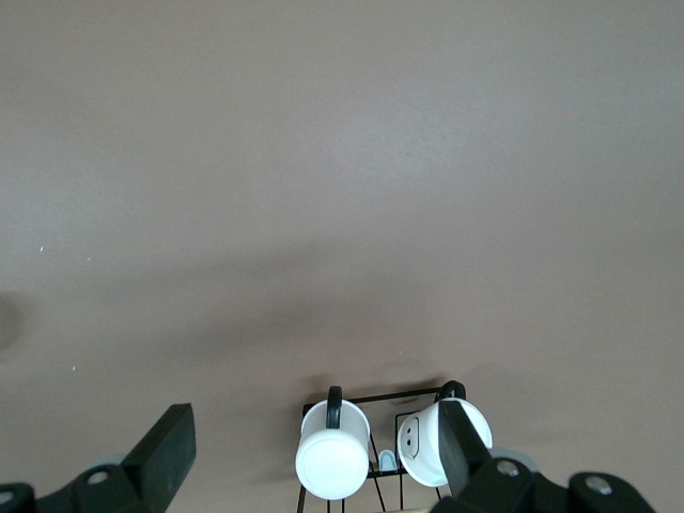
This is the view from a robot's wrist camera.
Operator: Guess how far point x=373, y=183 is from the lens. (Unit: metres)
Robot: 0.579 m, roughly.
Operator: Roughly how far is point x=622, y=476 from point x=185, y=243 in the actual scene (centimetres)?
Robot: Straight line: 77.0 cm.
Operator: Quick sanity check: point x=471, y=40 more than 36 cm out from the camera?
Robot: yep
